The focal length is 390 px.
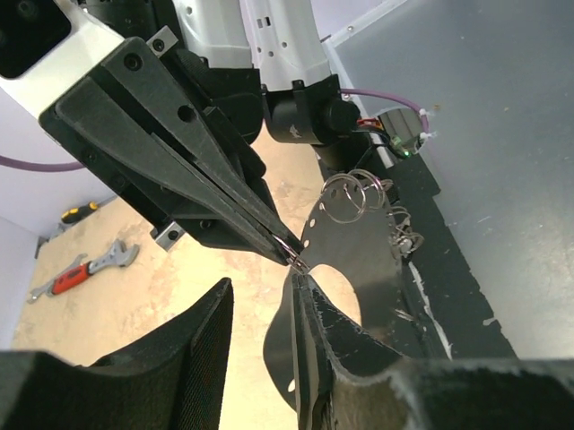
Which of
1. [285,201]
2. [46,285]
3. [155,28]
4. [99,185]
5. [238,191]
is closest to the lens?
[238,191]

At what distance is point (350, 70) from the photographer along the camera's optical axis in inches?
23.87

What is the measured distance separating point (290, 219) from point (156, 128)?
356 mm

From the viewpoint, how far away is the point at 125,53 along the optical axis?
0.570 ft

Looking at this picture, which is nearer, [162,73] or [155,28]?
[162,73]

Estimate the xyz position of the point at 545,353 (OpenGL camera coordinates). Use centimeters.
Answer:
(20.4, -10.9, -29.9)

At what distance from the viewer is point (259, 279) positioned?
500mm

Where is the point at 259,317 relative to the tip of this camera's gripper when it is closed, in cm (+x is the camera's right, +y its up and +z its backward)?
(-2.6, -10.0, -32.2)

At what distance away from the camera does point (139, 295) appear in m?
0.614

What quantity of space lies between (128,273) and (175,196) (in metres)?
0.515

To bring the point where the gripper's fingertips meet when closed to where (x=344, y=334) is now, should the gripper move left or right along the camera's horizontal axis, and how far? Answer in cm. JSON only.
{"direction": "right", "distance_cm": 2.1}

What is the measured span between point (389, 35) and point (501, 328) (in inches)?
18.47

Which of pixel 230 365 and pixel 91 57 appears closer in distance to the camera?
pixel 91 57

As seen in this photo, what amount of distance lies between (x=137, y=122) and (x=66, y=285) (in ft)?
2.225

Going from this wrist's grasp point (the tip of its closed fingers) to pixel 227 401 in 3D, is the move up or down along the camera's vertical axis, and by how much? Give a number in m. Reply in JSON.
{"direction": "down", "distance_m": 0.187}

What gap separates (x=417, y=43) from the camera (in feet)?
1.831

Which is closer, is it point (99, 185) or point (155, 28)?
point (155, 28)

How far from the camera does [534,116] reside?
15.95 inches

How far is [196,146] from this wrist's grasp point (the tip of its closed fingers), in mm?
70

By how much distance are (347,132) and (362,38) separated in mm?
298

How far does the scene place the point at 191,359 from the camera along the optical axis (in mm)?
73

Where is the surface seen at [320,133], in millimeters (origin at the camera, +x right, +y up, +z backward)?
(35, 85, -405)

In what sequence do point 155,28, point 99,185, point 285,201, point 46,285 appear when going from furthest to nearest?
1. point 99,185
2. point 46,285
3. point 285,201
4. point 155,28

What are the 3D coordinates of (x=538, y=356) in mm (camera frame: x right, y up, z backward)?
(199, -113, -301)

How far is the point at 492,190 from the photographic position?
38.8cm

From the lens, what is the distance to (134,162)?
17.2 centimetres

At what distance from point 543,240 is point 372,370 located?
34.5 cm
